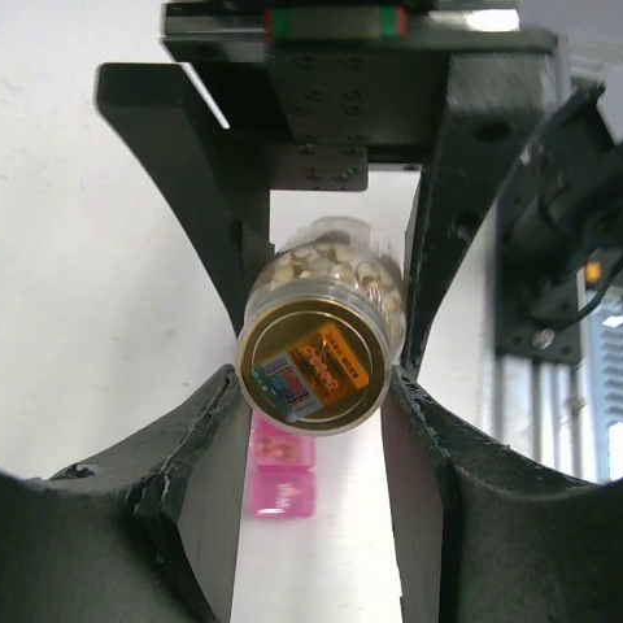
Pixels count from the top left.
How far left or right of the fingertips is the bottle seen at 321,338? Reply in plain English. Approximately 0.1 cm right.
